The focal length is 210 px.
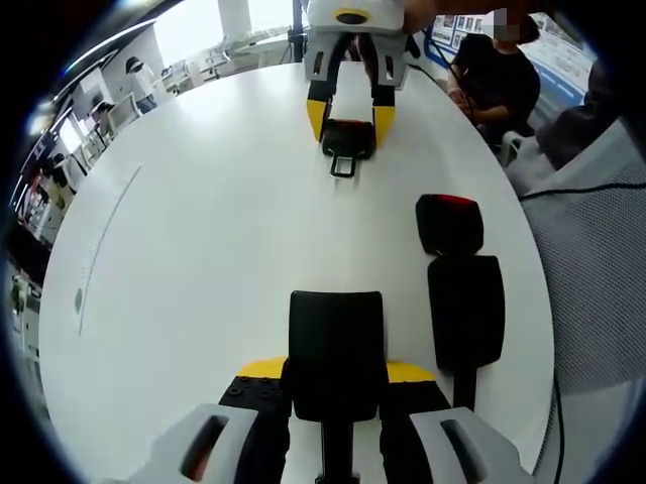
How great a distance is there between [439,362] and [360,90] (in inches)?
15.53

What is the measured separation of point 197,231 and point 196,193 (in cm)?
5.3

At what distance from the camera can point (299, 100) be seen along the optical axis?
262 millimetres

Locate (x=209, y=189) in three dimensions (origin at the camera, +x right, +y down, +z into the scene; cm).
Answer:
(-12.7, -7.2, 18.4)

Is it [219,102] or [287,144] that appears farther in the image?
[219,102]

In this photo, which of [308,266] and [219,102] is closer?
[308,266]

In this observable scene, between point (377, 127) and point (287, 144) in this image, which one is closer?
point (377, 127)

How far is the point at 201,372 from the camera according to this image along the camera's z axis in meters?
0.116

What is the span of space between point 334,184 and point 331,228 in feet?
0.155

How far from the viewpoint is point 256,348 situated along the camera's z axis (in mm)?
126

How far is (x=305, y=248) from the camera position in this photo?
0.156m

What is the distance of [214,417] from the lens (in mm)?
47

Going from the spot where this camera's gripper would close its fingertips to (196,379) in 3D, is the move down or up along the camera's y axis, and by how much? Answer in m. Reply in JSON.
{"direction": "down", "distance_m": 0.029}

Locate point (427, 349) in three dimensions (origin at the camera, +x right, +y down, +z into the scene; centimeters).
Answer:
(6.3, 6.1, 12.5)

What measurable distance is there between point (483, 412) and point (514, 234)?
173 millimetres

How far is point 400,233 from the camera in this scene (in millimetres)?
162

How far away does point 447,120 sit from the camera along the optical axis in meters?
0.250

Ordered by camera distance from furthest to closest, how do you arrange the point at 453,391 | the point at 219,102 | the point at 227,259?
the point at 219,102, the point at 227,259, the point at 453,391

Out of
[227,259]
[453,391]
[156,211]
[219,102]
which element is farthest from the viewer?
[219,102]

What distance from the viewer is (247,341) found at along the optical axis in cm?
12.8

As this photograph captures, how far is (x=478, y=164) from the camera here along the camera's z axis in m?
0.205

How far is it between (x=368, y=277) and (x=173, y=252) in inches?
6.76

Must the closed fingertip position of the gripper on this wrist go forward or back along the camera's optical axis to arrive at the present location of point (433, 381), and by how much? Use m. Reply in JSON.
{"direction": "back", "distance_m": 0.043}

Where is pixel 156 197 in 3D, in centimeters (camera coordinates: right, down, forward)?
(-21.5, -7.5, 18.6)

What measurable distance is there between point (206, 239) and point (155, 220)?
0.294 feet

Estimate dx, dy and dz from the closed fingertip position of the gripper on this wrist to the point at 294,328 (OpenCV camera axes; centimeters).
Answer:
(-2.4, -2.2, -0.9)

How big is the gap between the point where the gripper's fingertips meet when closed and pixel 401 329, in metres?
0.046
